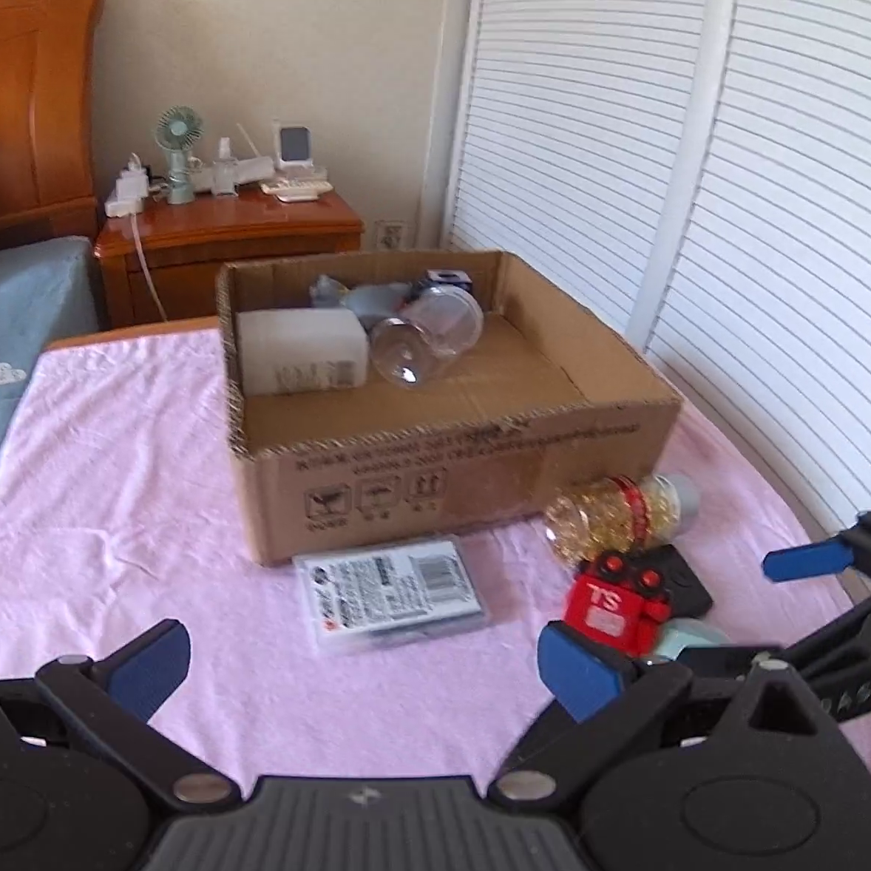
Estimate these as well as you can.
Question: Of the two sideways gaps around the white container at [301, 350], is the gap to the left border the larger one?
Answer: no

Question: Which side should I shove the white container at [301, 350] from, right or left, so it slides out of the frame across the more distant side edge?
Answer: left

